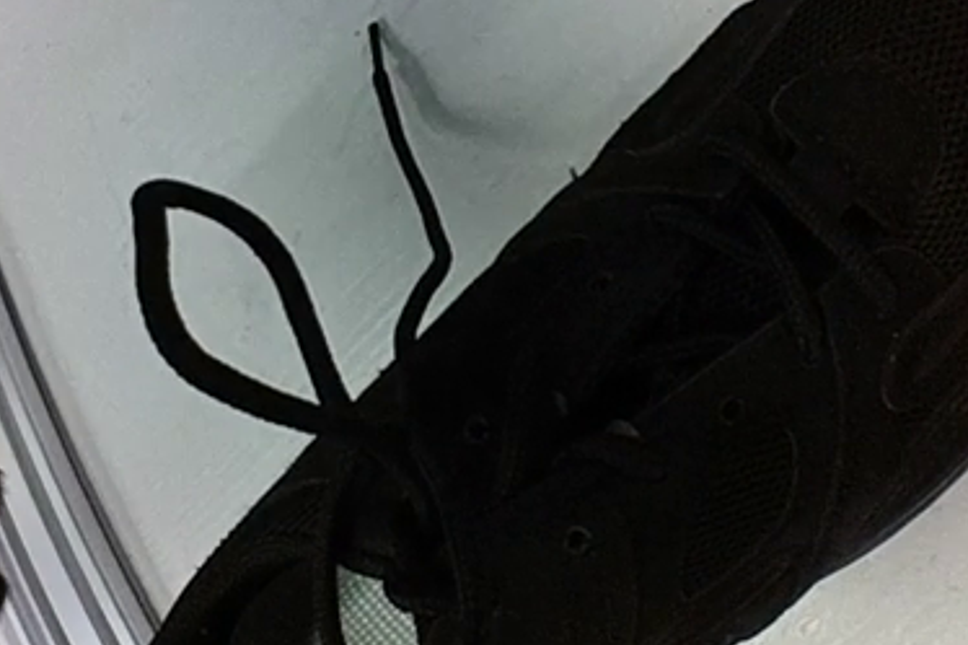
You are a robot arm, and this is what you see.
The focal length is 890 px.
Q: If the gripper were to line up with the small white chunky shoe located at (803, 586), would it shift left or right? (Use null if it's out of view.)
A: null
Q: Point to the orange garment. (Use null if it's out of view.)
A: null
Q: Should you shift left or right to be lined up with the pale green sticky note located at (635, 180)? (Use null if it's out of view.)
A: null
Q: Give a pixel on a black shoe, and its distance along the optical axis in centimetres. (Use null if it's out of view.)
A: (839, 247), 12.9 cm
